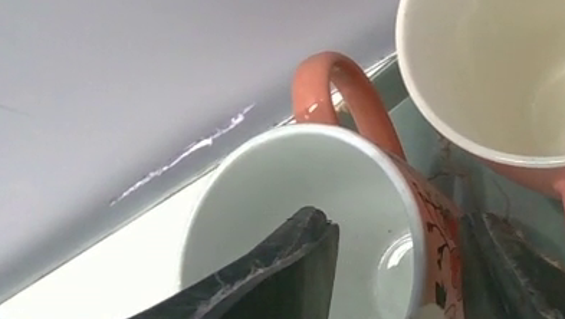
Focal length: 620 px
Question: Which one is farther, camera-wise: the surface at <207, 224> or the surface at <6, 65>?
Answer: Looks like the surface at <6, 65>.

Question: Which has the larger distance to the camera, the surface at <111, 138> or the surface at <53, 16>?
Answer: I'd go with the surface at <111, 138>.

Question: How much distance separates the camera from the surface at <186, 270>? (in cm)
Answer: Estimated at 18.7 cm.

Question: Tell me how far into the scene the surface at <501, 213> sits, measured from the camera. (in cm)
Answer: Its depth is about 24.0 cm.

Question: Compute the norm of the vector from the surface at <53, 16> to the surface at <6, 65>. (in cm)
Answer: About 3.1 cm.

Question: Estimate the camera's range to the surface at <56, 88>. (in cm)
Answer: The surface at <56, 88> sits about 27.7 cm away.

